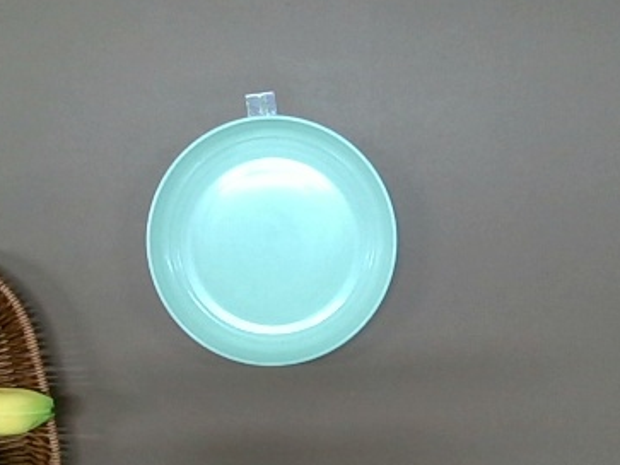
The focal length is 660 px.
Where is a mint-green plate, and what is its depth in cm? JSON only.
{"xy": [270, 221], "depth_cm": 54.1}
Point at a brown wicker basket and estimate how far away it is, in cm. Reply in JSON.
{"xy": [5, 358], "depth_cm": 55.2}
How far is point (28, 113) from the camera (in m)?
0.544
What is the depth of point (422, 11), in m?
0.523
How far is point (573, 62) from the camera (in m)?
0.523
